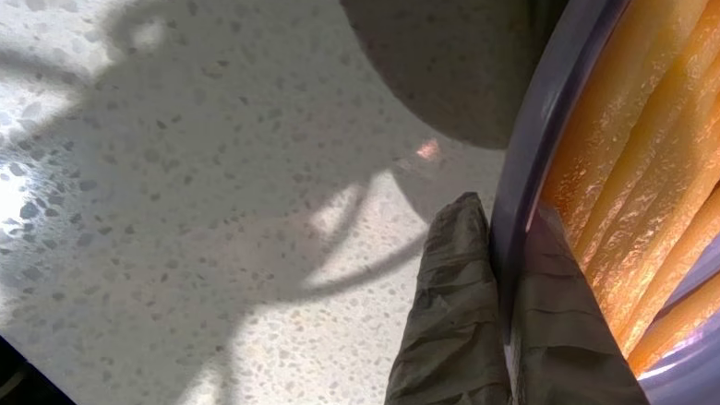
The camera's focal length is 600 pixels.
Relative to the camera, the surface at [8, 311] sits at a depth of 20 centimeters.
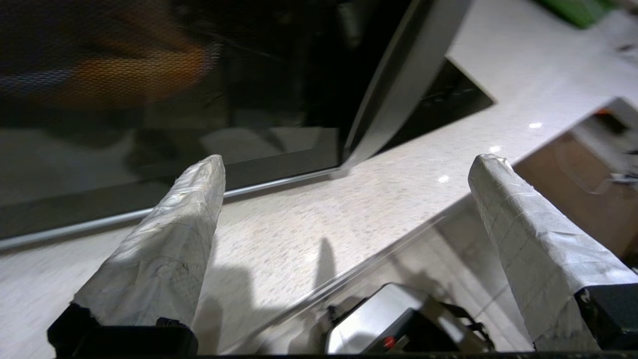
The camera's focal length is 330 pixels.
Relative to the camera, the surface at [523, 130] sits at a depth of 53 centimeters.
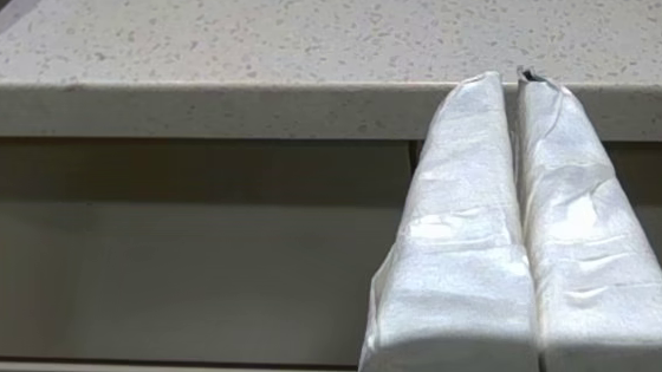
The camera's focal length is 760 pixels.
Relative to the camera, the surface at [119, 313] sits at a depth of 56 centimeters.
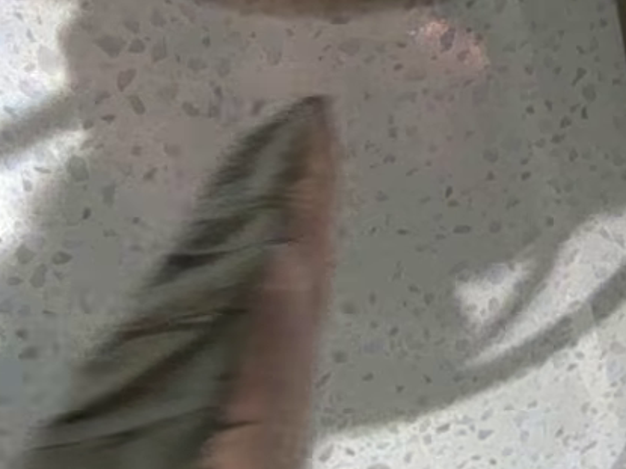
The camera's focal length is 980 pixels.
Relative to the camera, the surface at [44, 36] sits at a depth of 17 centimeters.
